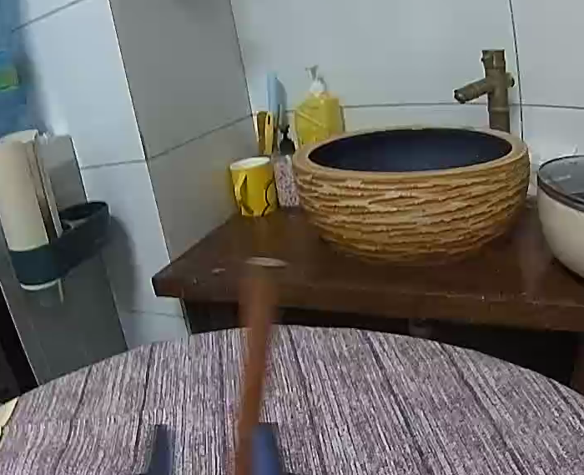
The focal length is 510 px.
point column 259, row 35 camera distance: 42.0in
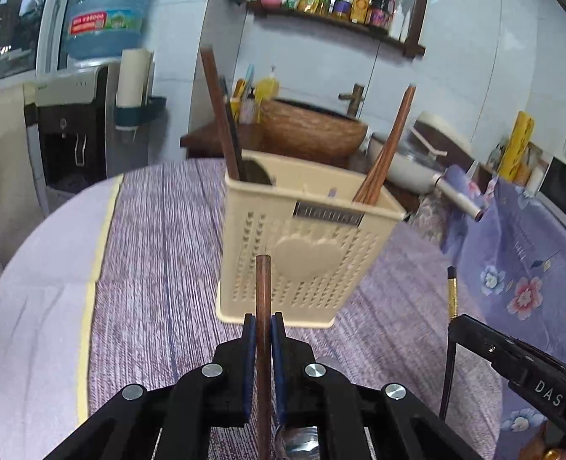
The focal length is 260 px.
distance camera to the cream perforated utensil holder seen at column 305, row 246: 7.7in
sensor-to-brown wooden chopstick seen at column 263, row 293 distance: 4.8in
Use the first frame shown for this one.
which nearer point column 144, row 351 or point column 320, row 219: Point column 144, row 351
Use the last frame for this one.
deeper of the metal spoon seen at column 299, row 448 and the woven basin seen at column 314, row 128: The woven basin
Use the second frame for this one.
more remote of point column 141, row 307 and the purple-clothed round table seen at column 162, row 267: The purple-clothed round table seen at column 162, row 267
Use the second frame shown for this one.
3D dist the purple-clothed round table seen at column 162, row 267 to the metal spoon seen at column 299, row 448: 9.6in
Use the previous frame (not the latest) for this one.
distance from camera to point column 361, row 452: 15.8in
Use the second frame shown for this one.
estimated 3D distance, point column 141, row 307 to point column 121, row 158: 25.6in
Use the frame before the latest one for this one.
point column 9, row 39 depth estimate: 29.8in
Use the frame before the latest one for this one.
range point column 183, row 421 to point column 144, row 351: 6.0in
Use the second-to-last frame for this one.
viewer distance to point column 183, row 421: 18.1in
